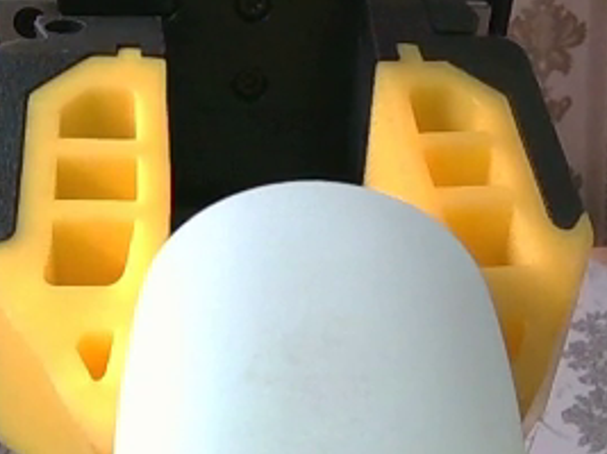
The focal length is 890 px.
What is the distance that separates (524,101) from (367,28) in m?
0.030

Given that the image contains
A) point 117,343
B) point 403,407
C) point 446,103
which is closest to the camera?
point 403,407

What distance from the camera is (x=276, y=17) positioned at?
0.154 meters

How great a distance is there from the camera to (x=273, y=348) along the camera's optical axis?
0.283 ft

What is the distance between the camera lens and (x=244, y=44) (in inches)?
6.14

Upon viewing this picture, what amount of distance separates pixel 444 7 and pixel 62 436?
0.094 metres

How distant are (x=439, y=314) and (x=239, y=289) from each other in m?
0.021

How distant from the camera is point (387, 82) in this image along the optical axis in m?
0.136

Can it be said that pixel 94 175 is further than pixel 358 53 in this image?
No

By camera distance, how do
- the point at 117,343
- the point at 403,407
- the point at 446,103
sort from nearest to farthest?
1. the point at 403,407
2. the point at 117,343
3. the point at 446,103

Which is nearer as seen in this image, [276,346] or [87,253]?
[276,346]

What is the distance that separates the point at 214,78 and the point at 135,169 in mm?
42

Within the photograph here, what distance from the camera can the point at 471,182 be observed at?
5.18 inches

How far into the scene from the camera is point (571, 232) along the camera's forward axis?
123mm

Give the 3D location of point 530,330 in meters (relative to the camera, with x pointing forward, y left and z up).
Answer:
(0.115, -0.029, -0.013)

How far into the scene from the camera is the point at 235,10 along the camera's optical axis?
0.153 metres

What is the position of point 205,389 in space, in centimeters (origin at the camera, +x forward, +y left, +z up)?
(8.4, 0.9, -1.5)

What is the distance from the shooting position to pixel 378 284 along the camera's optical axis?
91 mm

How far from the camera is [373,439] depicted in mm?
82

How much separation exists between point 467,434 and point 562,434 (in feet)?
1.640

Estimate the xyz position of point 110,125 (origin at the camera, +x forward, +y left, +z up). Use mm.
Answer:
(130, 28, 15)

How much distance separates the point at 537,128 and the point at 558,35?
616 mm
